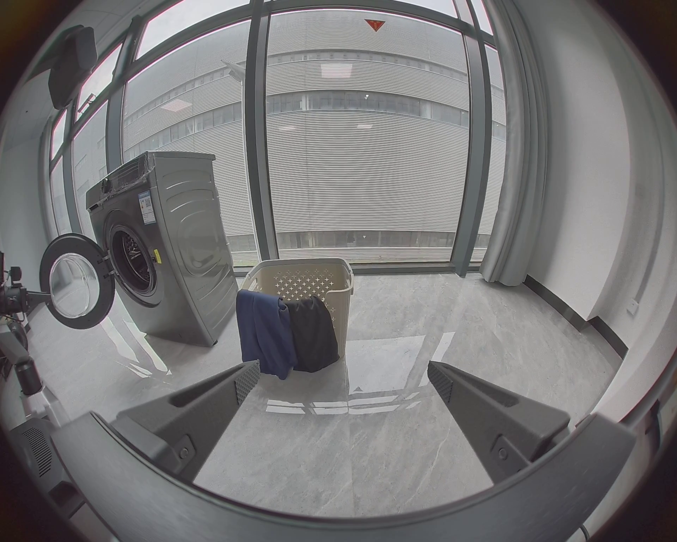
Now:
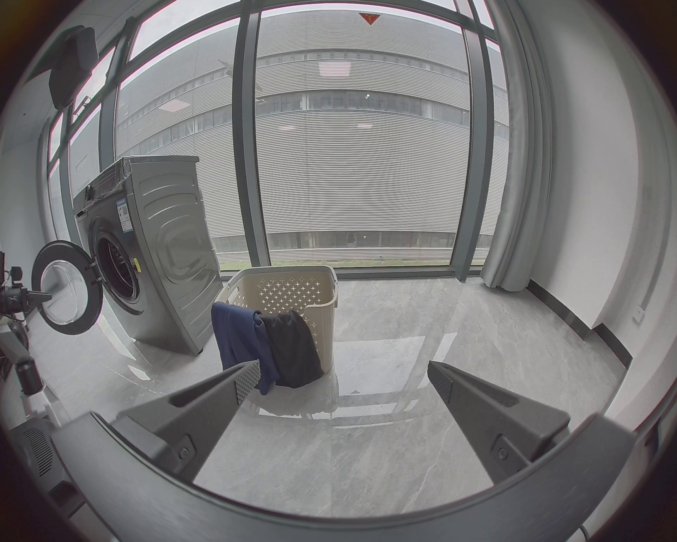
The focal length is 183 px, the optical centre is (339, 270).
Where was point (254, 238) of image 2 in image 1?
[265, 235]
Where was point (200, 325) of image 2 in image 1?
[214, 317]
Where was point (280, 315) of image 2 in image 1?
[302, 300]
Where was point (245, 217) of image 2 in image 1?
[256, 215]
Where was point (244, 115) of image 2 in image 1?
[256, 116]
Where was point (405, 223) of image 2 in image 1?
[408, 221]
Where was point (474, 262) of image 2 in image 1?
[473, 258]
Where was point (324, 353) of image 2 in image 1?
[340, 338]
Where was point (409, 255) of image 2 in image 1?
[412, 251]
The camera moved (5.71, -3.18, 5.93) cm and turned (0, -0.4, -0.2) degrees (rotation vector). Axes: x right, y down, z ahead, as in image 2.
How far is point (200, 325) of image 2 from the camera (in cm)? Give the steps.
In image 1: (214, 317)
Lens distortion: too large to triangulate
Depth ≈ 70.4 cm
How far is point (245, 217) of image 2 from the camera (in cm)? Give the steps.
In image 1: (256, 215)
Lens distortion: too large to triangulate
Depth ≈ 101.1 cm
